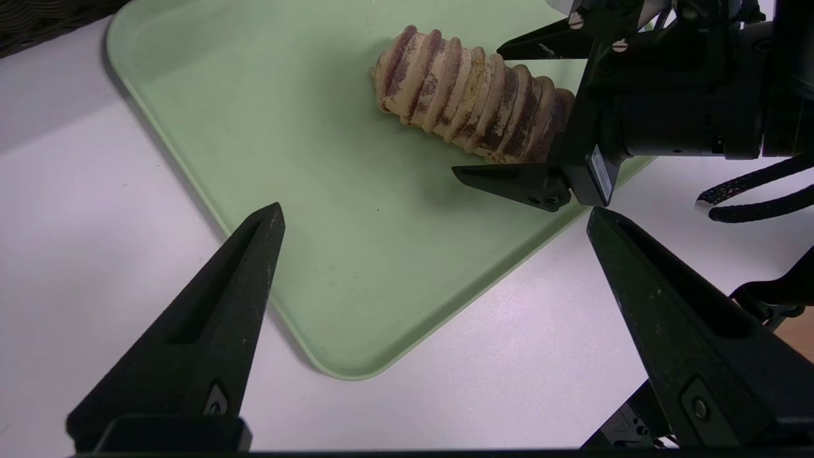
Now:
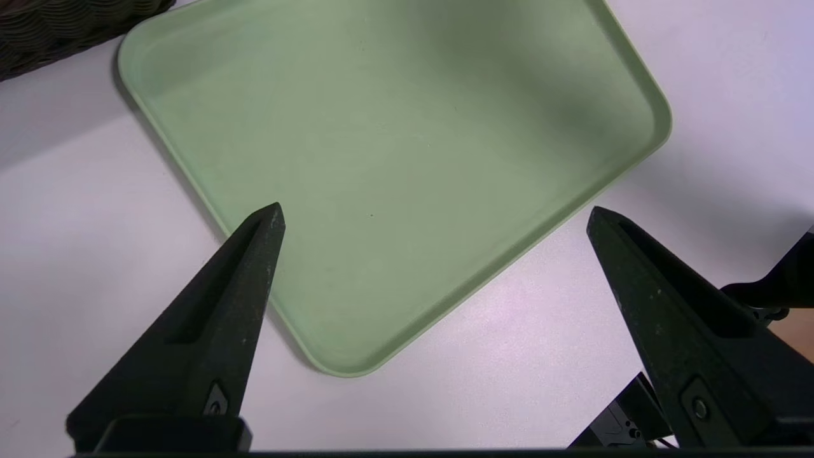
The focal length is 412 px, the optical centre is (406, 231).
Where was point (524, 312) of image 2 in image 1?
[535, 311]
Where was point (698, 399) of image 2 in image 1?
on the gripper
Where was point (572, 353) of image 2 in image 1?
[583, 354]
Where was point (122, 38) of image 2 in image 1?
[111, 18]
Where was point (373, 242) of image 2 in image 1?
[379, 238]
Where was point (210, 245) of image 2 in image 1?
[209, 242]
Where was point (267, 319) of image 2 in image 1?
[267, 319]
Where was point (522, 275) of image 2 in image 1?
[534, 273]
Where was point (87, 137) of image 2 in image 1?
[76, 125]
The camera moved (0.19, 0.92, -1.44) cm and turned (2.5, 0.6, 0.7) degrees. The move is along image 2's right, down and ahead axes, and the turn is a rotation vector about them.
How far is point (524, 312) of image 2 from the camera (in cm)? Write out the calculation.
Match in image 1: (535, 311)
Lens distortion: small
Without the rotation = (535, 311) rotated by (-2.5, -0.6, -0.7) degrees = (533, 328)
Shift in y = 328 − 312 = 16 px
Pixels from centre = 328 − 231 = 97 px
Depth = (focal length × move down − pixels from centre × move ahead) ÷ shift = (412 × 0.92 − 97 × (-1.44)) ÷ 16 = (379.04 − (-139.68)) ÷ 16 = 518.72 ÷ 16 = 32.4 cm
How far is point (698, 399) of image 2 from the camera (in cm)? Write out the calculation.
Match in image 1: it moves with the camera, so can't triangulate
Depth by eye ≈ 7.7 cm
